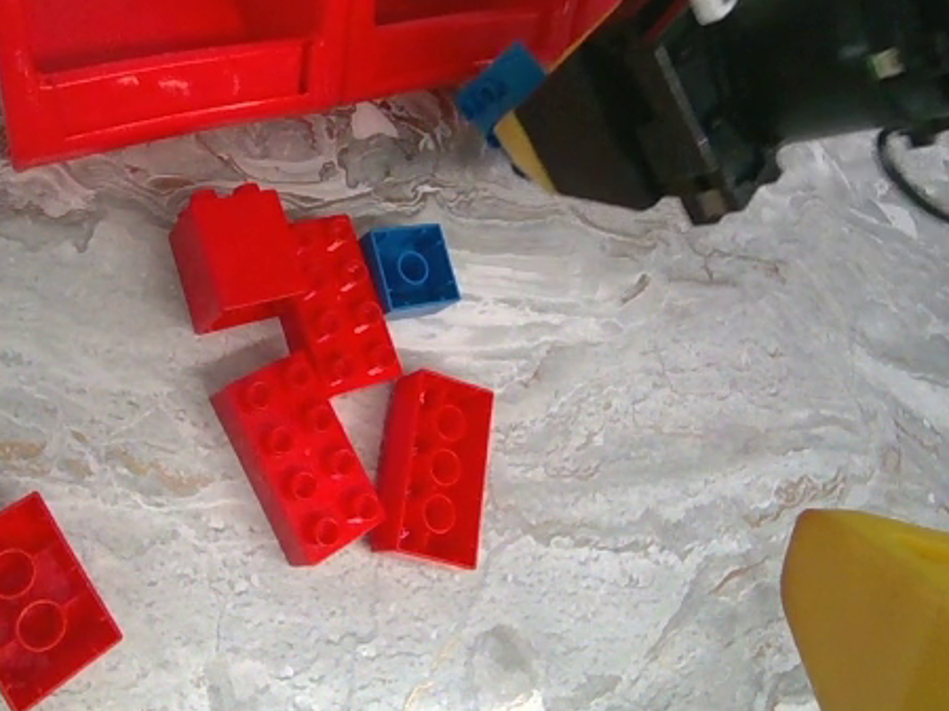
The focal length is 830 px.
Should a stitched panorama frame go on the right or left edge to reveal more space on the red plastic brick @ (x=36, y=619)'s side of the gripper? -> left
Counting items across the picture from one side, which side, right or left, should you count from for the red lego @ (x=304, y=469) to be counted after the red plastic brick @ (x=36, y=619)? -> left
